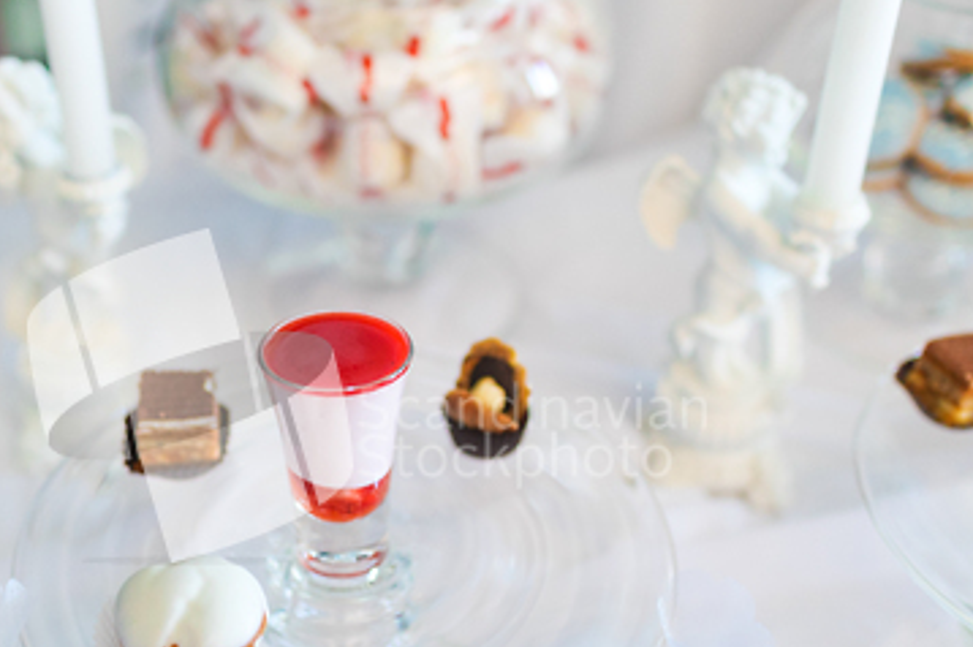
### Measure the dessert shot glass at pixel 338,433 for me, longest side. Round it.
11cm

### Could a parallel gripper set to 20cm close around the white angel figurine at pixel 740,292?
yes

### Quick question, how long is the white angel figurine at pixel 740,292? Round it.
21cm

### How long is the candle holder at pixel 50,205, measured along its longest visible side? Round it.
20cm

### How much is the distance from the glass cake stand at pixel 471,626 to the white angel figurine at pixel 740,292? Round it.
22cm

